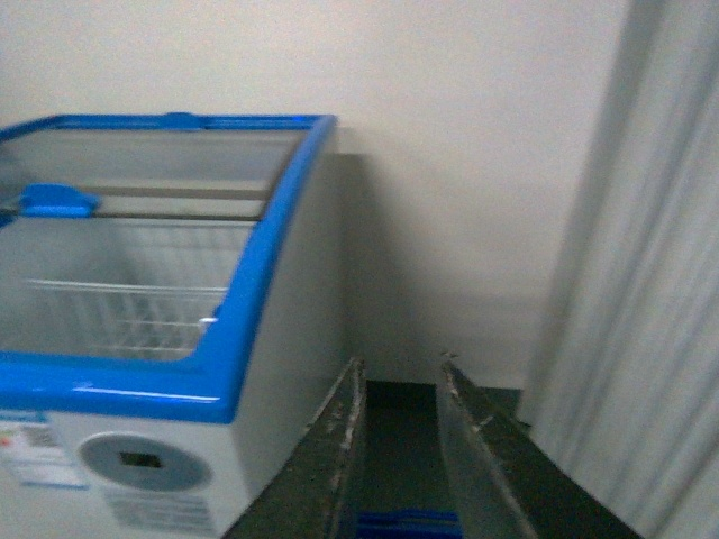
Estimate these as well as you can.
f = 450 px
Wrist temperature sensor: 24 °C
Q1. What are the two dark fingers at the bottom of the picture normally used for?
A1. Gripping and picking up objects

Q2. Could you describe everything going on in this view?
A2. A white chest-style appliance with a thick blue rim and a see-through top stands on the left, against a plain pale wall. On the right hangs a light, vertically folded curtain or similar covering. Two dark gripper fingers reach in from the bottom, pointing toward a dark gap between the two.

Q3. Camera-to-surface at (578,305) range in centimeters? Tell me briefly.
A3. The depth of the surface at (578,305) is 74.8 cm.

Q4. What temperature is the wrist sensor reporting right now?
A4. 24 °C

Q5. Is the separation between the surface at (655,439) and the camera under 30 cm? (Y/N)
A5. N.

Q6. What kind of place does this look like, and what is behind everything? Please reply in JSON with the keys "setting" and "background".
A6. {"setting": "indoors", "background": "plain pale wall"}

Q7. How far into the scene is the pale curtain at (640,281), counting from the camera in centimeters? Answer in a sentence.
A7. Along the camera's viewing axis, the pale curtain at (640,281) is 58.8 cm out.

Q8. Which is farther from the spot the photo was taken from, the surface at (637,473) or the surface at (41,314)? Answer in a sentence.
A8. Between the surface at (637,473) and the surface at (41,314), the more distant from the lens is the surface at (41,314).

